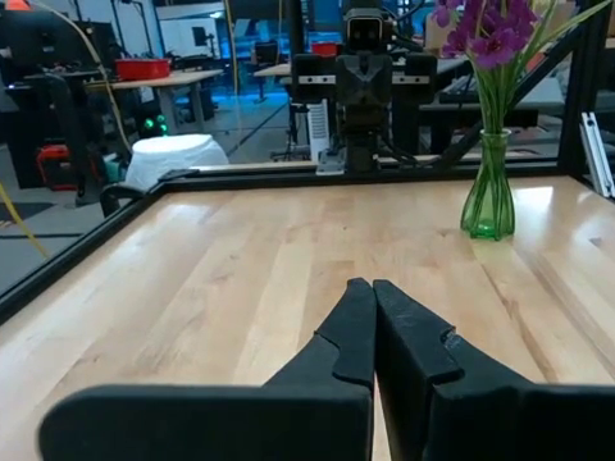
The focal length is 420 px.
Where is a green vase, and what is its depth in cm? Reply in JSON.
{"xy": [488, 213], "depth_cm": 51.0}
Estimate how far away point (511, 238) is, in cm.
51.1
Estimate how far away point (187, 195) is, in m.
0.752
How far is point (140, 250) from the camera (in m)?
0.551
